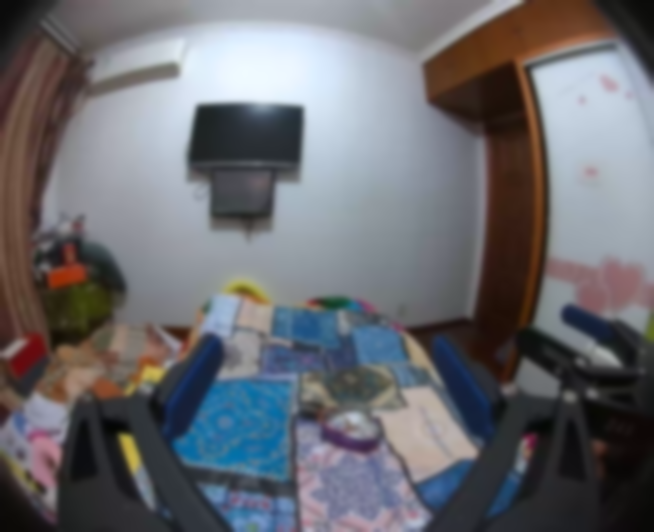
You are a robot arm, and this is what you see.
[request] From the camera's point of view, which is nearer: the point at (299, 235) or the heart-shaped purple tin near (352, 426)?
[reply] heart-shaped purple tin near (352, 426)
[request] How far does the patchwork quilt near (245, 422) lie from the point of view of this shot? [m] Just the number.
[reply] 0.37
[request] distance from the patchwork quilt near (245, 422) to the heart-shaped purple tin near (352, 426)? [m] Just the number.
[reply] 0.19
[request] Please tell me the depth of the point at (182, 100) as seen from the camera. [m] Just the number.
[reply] 1.25
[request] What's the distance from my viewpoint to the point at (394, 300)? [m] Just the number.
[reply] 1.97
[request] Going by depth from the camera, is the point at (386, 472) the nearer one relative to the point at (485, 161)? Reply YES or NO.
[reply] YES
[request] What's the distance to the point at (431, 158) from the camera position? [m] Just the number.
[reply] 1.83
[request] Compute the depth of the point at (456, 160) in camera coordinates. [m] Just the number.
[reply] 1.91
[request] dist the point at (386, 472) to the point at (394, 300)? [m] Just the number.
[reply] 1.76
